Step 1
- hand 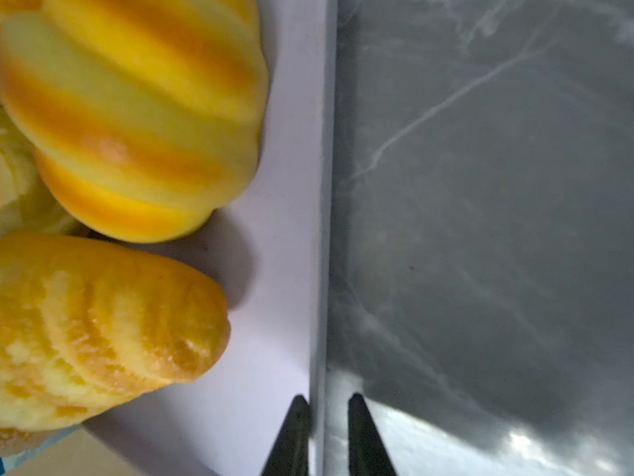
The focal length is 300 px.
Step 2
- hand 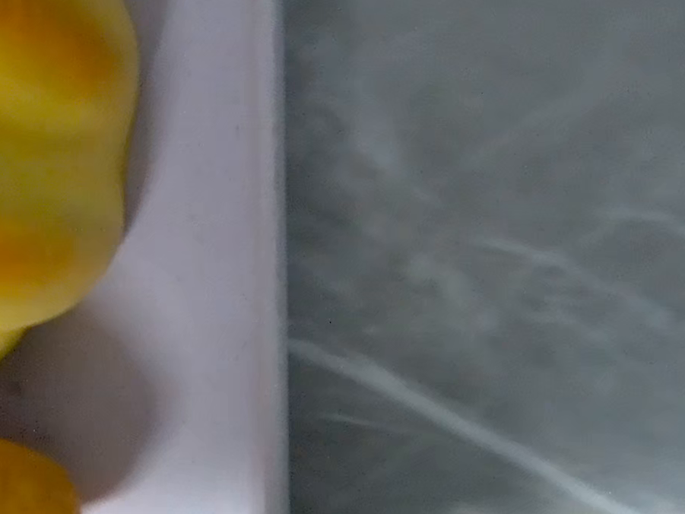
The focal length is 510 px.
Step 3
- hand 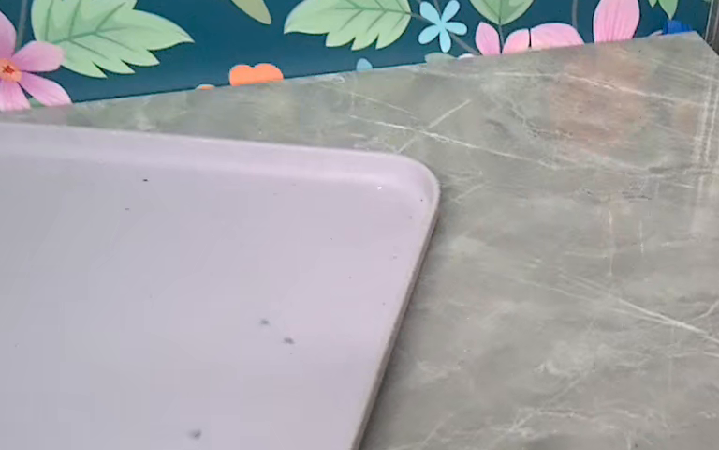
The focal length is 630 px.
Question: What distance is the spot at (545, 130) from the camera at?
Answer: Approx. 35.3 centimetres.

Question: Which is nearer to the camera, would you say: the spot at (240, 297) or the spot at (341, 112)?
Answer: The spot at (240, 297).

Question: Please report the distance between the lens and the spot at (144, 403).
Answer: Approx. 25.7 centimetres.

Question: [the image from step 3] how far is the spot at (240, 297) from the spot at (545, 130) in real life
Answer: Approx. 18.0 centimetres.

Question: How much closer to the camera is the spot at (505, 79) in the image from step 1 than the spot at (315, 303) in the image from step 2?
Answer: 2.1 centimetres.

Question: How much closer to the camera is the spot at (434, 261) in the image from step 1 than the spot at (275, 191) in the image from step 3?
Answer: 26.3 centimetres.

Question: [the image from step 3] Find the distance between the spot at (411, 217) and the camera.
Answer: Approx. 31.5 centimetres.

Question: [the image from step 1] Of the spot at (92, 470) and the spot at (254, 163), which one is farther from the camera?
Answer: The spot at (92, 470).

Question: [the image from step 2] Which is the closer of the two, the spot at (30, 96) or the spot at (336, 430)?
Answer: The spot at (30, 96).

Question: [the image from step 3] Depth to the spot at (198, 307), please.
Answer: Approx. 29.0 centimetres.

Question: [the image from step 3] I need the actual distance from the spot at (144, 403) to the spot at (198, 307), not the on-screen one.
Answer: Approx. 4.5 centimetres.

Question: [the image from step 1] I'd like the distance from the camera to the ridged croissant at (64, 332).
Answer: Approx. 8.8 centimetres.

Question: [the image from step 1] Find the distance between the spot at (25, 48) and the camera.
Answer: Approx. 6.8 centimetres.

